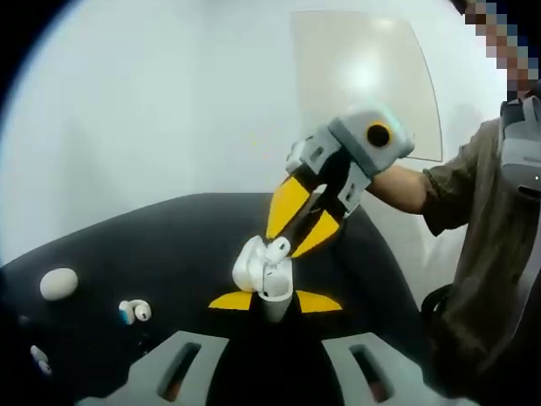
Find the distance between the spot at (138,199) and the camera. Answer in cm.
Its depth is about 53 cm.
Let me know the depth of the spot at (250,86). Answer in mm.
The spot at (250,86) sits about 639 mm away.
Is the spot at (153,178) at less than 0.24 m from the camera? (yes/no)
No
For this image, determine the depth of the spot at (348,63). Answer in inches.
Roughly 20 in from the viewpoint.
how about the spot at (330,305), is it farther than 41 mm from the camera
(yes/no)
Yes
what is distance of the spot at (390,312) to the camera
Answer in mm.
About 98 mm from the camera.
